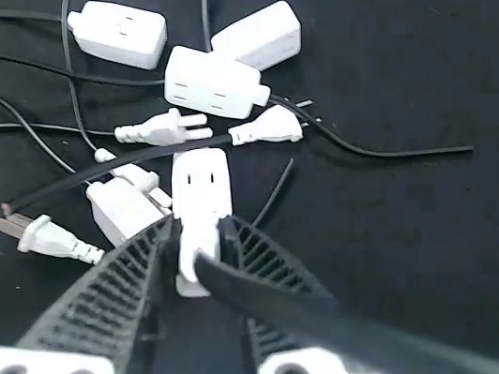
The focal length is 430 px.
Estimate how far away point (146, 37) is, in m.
0.254
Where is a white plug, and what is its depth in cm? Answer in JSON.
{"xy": [118, 33], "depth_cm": 25.4}
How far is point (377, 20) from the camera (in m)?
0.282
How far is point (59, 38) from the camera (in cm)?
26.8
